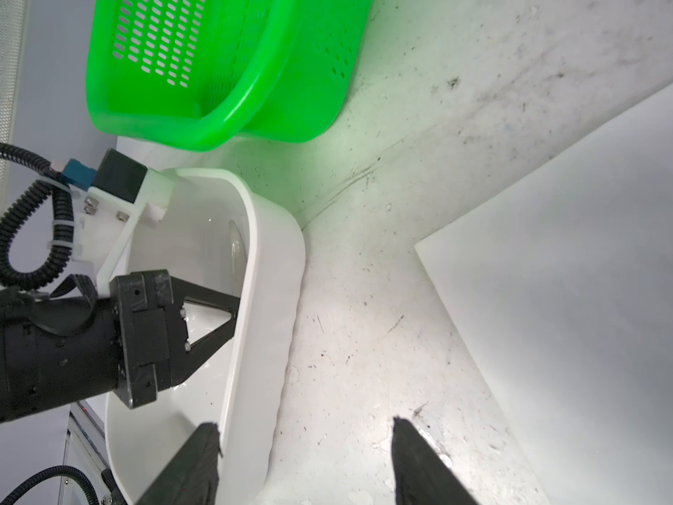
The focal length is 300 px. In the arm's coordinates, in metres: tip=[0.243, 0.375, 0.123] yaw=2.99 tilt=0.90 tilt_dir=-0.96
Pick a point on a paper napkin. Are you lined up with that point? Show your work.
Paper napkin: at (599, 281)
Where the gripper would land if lowered vertically: (417, 377)
Offset right in the picture ≈ 0.079 m
Offset up in the picture ≈ 0.047 m
Picture right, in the arm's axes = (cos(yaw), sin(yaw)) = (cos(2.99), sin(2.99)) = (-0.989, 0.151)
Picture up, in the arm's axes = (-sin(yaw), cos(yaw)) = (-0.151, -0.989)
Move = offset right × picture right + offset up × picture up = 0.079 × (-0.989, 0.151) + 0.047 × (-0.151, -0.989) = (-0.085, -0.035) m
Goal = tip + move = (0.243, 0.375) + (-0.085, -0.035) = (0.158, 0.340) m
Length of the move = √((-0.085)² + (-0.035)²) = 0.092 m
Lined up (within 0.02 m)? 0.092 ≥ 0.02, so no
